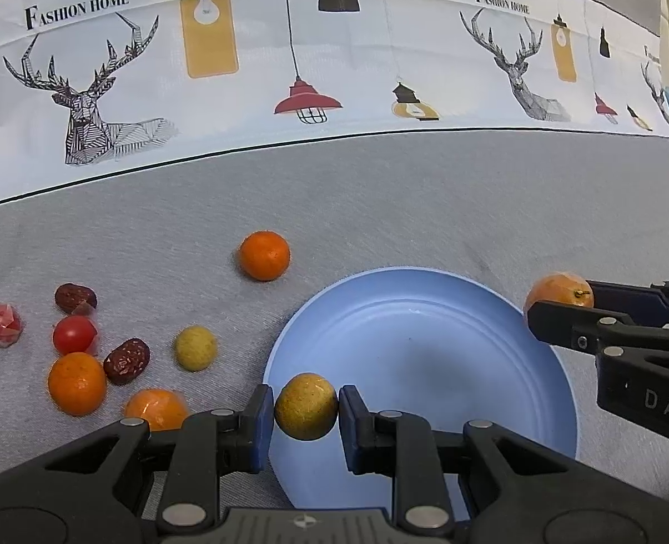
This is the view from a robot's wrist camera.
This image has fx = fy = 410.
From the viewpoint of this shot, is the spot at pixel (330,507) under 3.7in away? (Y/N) N
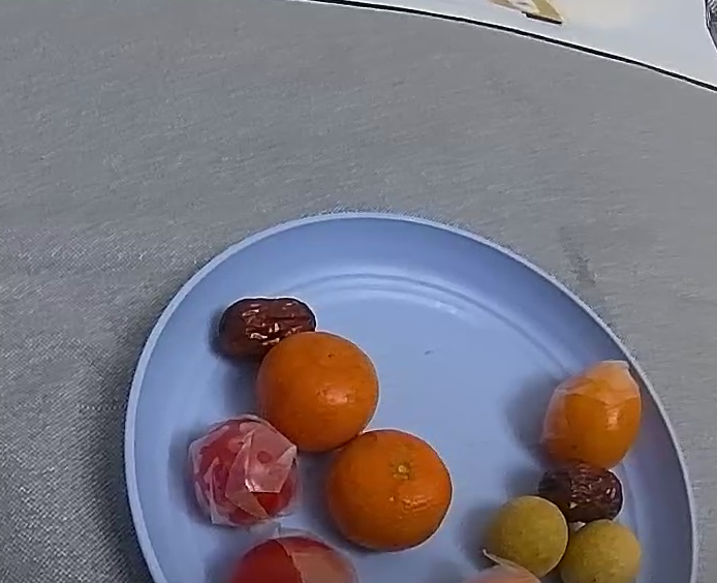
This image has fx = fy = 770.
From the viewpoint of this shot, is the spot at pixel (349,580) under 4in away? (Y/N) N
